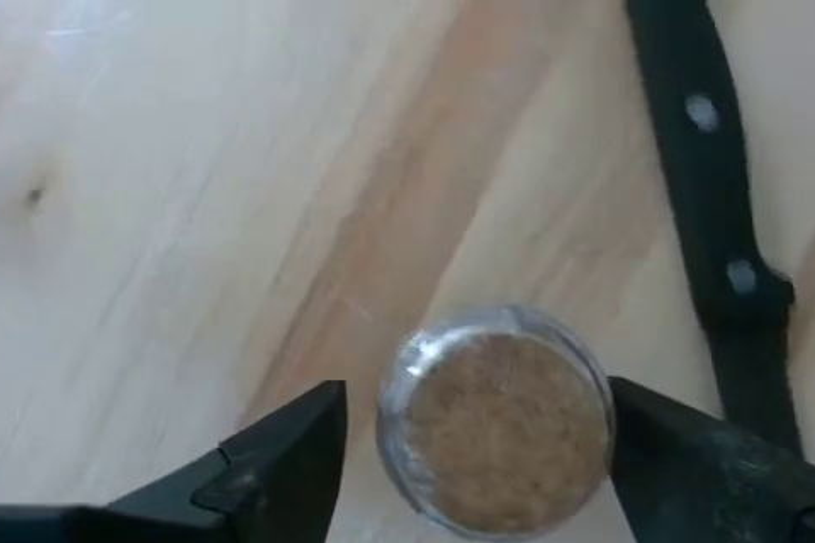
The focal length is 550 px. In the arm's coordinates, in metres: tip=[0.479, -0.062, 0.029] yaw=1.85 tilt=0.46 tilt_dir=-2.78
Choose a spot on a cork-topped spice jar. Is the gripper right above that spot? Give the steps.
Cork-topped spice jar: at (493, 401)
Spot straight below the gripper: (467, 406)
Offset right in the image: about 0.004 m
Offset up in the image: about 0.002 m
Image right, in the arm's axes = (cos(yaw), sin(yaw)) = (cos(1.85), sin(1.85)) = (-0.276, 0.961)
Image up, in the arm's axes = (-sin(yaw), cos(yaw)) = (-0.961, -0.276)
Move = offset right * image right + offset up * image up = 0.004 * (-0.276, 0.961) + 0.002 * (-0.961, -0.276) = (-0.003, 0.003) m
New position = tip + move = (0.479, -0.062) + (-0.003, 0.003) = (0.476, -0.059) m
Distance to move = sqrt((-0.003)^2 + 0.003^2) = 0.004 m
Lined up (within 0.02 m)? 0.004 < 0.02, so yes
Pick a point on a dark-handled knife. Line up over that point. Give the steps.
Dark-handled knife: at (742, 294)
Spot straight below the gripper: (467, 406)
Offset right in the image: about 0.064 m
Offset up in the image: about 0.024 m
Image right, in the arm's axes = (cos(yaw), sin(yaw)) = (cos(1.85), sin(1.85)) = (-0.276, 0.961)
Image up, in the arm's axes = (-sin(yaw), cos(yaw)) = (-0.961, -0.276)
Move = offset right * image right + offset up * image up = 0.064 * (-0.276, 0.961) + 0.024 * (-0.961, -0.276) = (-0.041, 0.055) m
New position = tip + move = (0.479, -0.062) + (-0.041, 0.055) = (0.438, -0.007) m
Distance to move = sqrt((-0.041)^2 + 0.055^2) = 0.069 m
Lined up before moving (within 0.02 m)? 0.069 >= 0.02, so no
